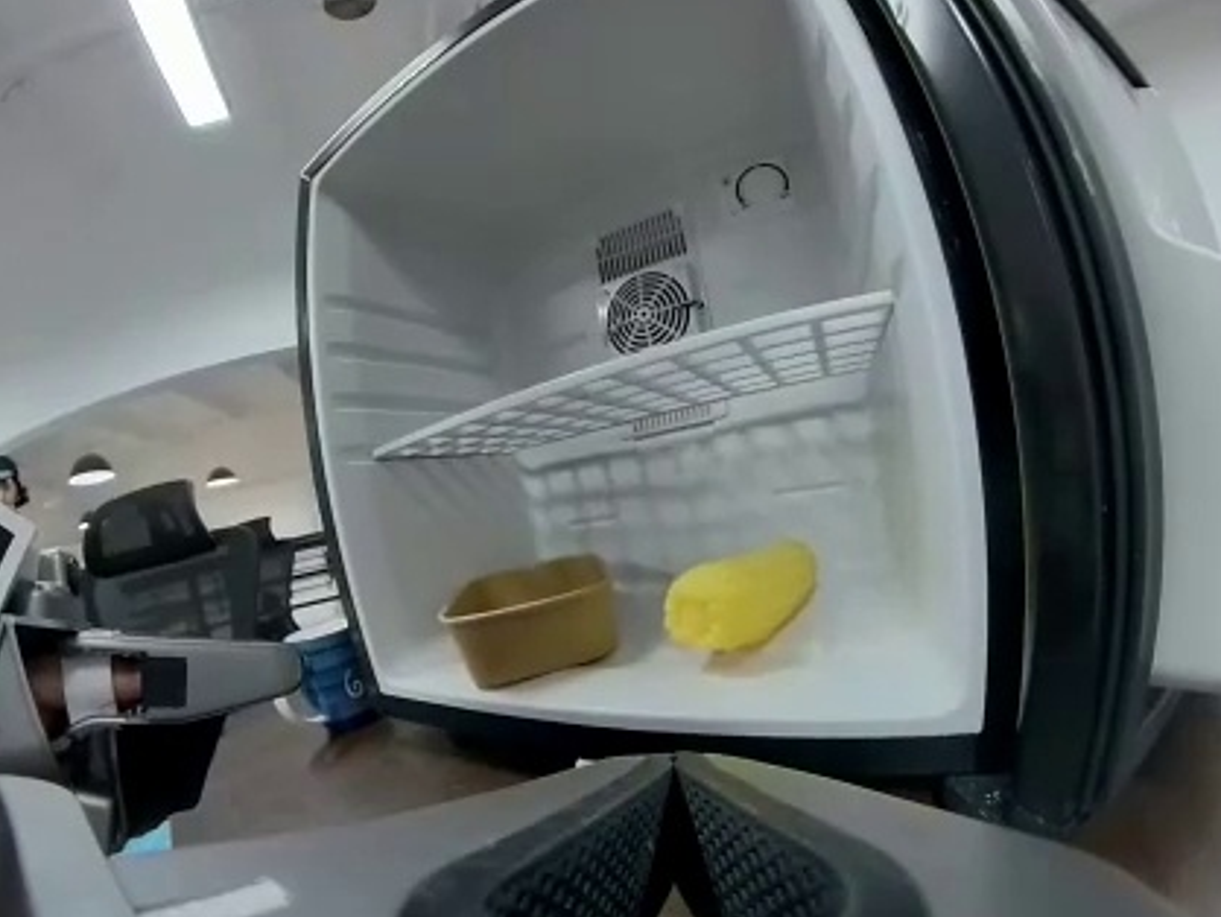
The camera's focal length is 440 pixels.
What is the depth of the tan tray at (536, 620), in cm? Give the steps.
True size ~ 10.3 cm
Opposite edges: (454, 642), (615, 599)
Size in the image = sqrt((615 - 454)**2 + (642 - 599)**2) = 167 px
Depth = focal length * true size / size in the image = 440 * 10.3 / 167 = 27.1 cm
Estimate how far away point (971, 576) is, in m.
0.14
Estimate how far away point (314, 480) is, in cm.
28.1
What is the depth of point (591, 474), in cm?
43.7
